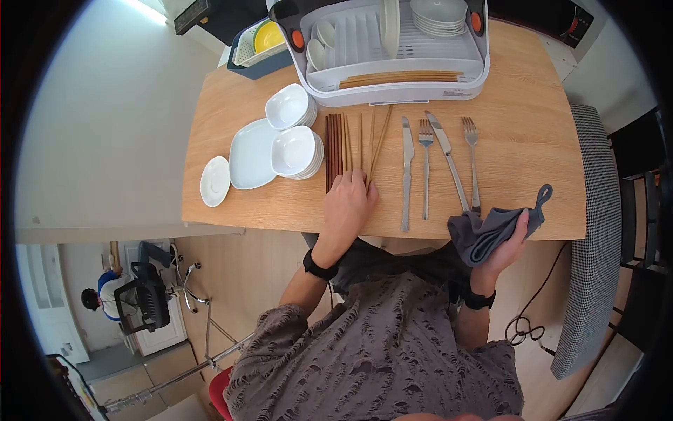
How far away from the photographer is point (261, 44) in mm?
439

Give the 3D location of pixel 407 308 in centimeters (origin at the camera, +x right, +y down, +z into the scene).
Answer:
(11.3, 17.0, 35.0)

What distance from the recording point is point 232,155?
0.502 metres

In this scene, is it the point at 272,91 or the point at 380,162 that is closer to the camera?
the point at 380,162

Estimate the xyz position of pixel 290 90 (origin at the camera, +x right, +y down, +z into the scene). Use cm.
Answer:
(-11.7, -26.7, 40.0)

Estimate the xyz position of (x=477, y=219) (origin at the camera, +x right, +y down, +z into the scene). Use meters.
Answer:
(0.226, 0.009, 0.316)

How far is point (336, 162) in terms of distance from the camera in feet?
1.433

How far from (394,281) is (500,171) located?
32.6 centimetres

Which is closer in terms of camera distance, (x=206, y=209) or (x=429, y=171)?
(x=429, y=171)

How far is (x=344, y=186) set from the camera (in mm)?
353

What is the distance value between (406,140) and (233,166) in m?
0.423

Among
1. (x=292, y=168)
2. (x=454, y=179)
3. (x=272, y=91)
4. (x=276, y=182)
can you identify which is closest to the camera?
(x=454, y=179)

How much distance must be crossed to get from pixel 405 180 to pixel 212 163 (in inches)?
20.65

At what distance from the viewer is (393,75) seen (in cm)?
36.3

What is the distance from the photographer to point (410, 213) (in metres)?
0.388

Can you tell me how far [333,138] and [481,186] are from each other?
319mm

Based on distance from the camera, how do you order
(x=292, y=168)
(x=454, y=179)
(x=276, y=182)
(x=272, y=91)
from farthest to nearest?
(x=272, y=91) > (x=276, y=182) > (x=292, y=168) > (x=454, y=179)

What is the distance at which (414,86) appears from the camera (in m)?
0.336

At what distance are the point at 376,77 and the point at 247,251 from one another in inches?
60.57

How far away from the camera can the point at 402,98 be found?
14.44 inches

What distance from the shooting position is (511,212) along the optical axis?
0.825 feet

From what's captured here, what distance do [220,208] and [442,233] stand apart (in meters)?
0.565
